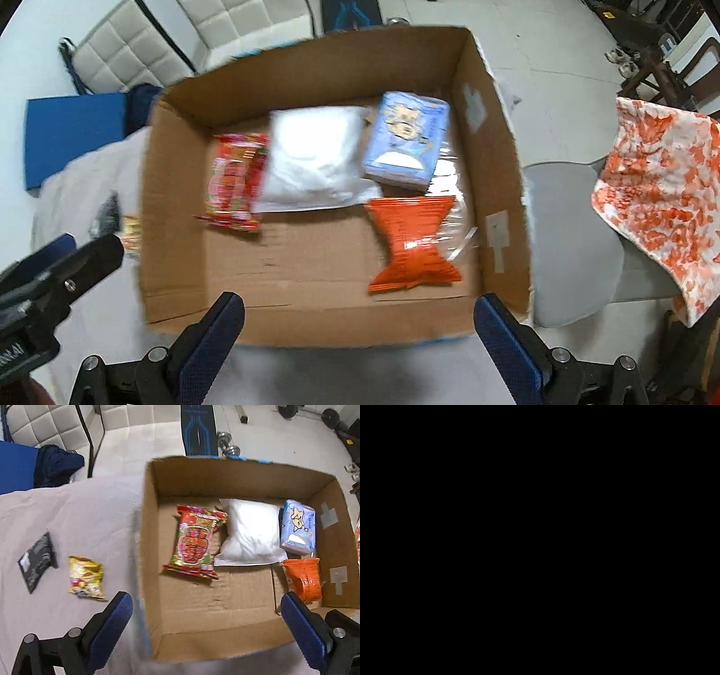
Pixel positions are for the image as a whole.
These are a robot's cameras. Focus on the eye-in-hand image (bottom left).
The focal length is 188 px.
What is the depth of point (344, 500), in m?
0.278
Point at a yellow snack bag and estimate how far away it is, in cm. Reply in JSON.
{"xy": [87, 578], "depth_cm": 25.3}
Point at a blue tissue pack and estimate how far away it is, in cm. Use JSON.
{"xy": [299, 527], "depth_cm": 33.0}
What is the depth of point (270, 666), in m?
0.284
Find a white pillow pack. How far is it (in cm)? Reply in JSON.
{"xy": [250, 530], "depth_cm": 28.9}
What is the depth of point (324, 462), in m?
1.556
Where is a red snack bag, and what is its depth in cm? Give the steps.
Position in the image: (195, 542)
Endpoints: (190, 576), (203, 507)
Size in pixels = sqrt((203 - 190)**2 + (576 - 507)**2) = 70 px
Physical size ~ 11.4 cm
Distance = focal length * physical size / size in pixels = 188 * 11.4 / 70 = 30.6 cm
